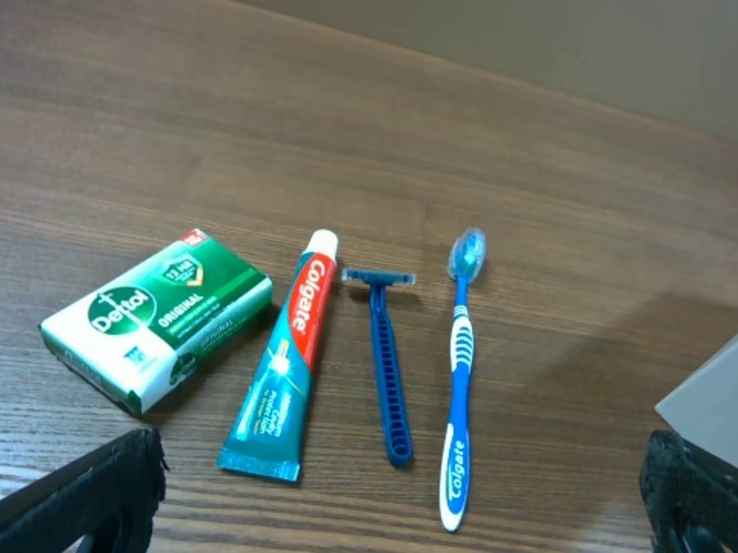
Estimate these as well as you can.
From the viewpoint of this photo, point <348, 48> is 53.2 cm away.
The camera's distance to point <148, 148> is greater than its distance to point <335, 466> by 12.0 cm.
Measured from the camera, point <601, 315> is 34.0 cm away.
Looking through the camera, point <171, 195> is about 32.5 cm away.
As far as I can tell, point <508, 329> is 31.2 cm from the camera.
